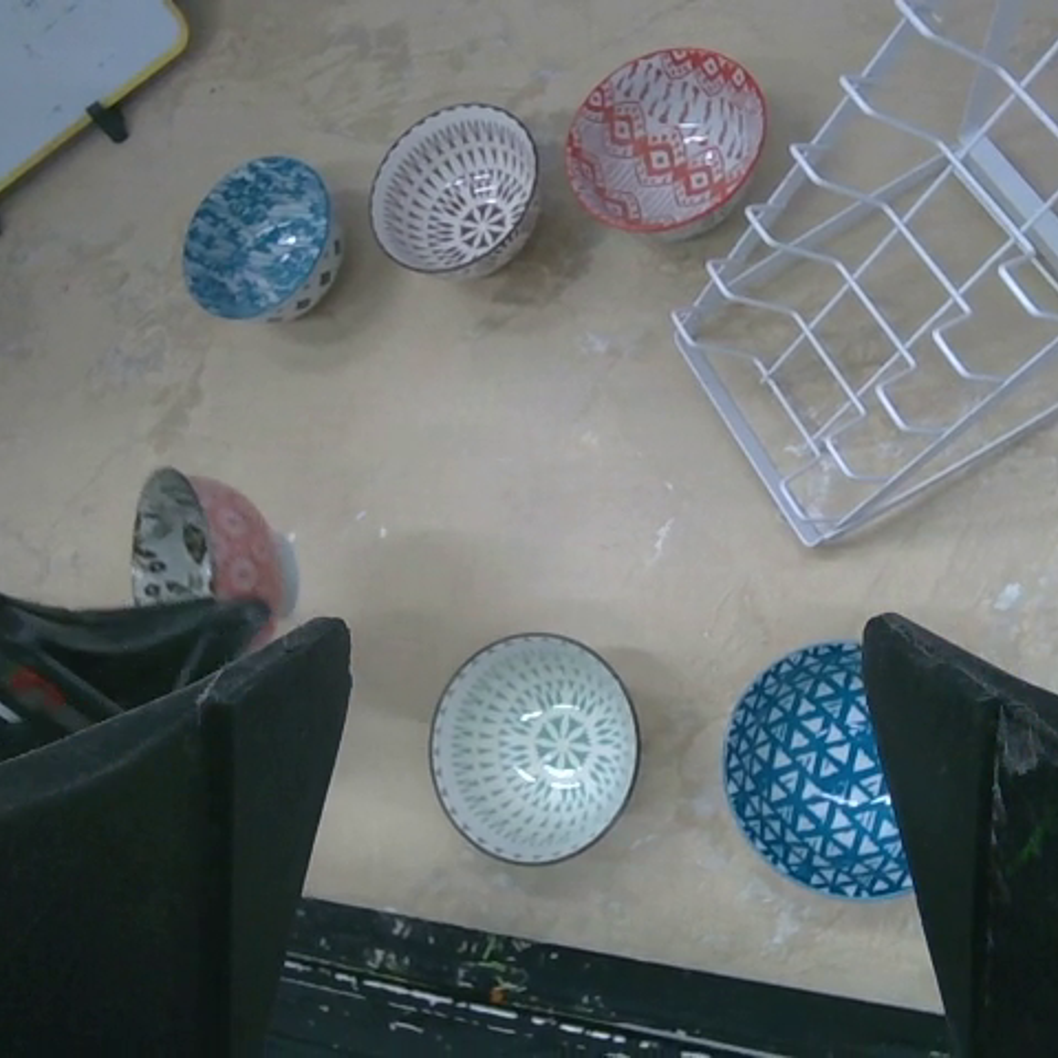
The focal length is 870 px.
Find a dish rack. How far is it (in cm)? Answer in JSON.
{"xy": [1023, 192], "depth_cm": 47.4}
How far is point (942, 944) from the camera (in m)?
0.12
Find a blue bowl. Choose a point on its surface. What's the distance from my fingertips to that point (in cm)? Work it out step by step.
Where the fingertips would meet: pixel (603, 633), depth ≈ 15.0 cm
Blue bowl: pixel (803, 776), depth ≈ 44.3 cm
Forward = object depth - fingertip depth = 44.3 - 15.0 = 29.3 cm
Right of the fingertips ≈ 10.0 cm
Down from the fingertips ≈ 10.5 cm
Total distance = sqrt(forward^2 + right^2 + down^2) = sqrt(29.3^2 + 10.0^2 + 10.5^2) = 32.7 cm
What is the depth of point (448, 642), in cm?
53.5
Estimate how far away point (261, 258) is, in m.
0.62
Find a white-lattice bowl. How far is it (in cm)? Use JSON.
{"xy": [534, 743], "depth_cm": 49.3}
